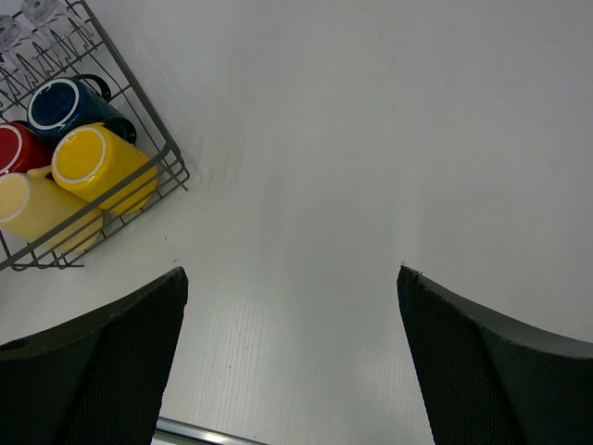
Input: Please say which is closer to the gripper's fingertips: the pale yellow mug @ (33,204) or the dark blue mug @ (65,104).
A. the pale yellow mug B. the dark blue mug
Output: A
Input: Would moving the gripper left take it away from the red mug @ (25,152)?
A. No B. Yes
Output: A
